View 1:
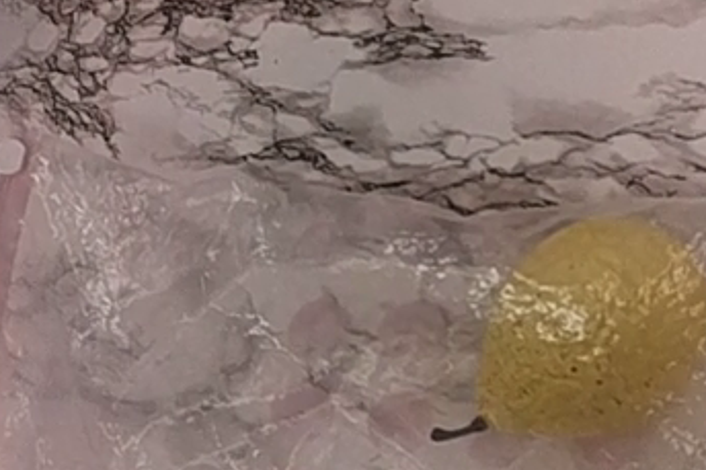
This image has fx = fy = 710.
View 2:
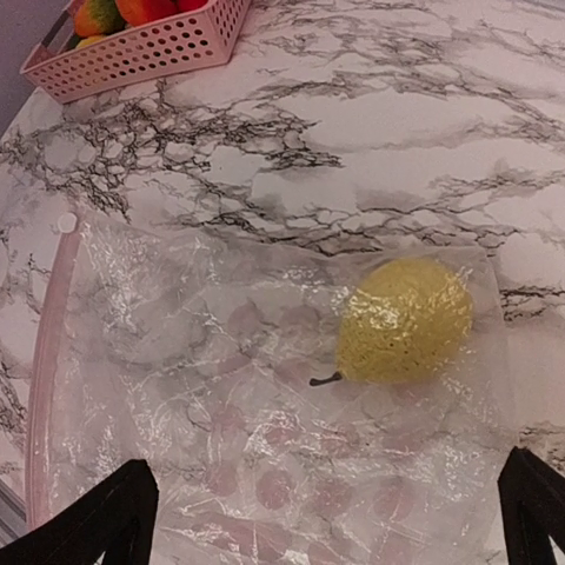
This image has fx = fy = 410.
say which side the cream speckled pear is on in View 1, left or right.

right

